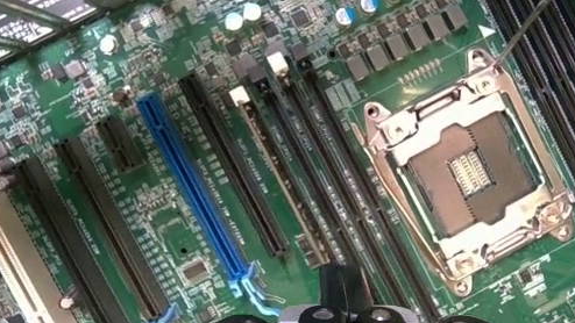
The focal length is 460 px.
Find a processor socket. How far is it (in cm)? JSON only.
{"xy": [465, 165], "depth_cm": 21.8}
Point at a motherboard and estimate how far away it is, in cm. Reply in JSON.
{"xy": [297, 109], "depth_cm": 20.8}
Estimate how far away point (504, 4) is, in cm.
21.3
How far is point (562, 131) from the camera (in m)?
0.217
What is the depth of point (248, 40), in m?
0.213
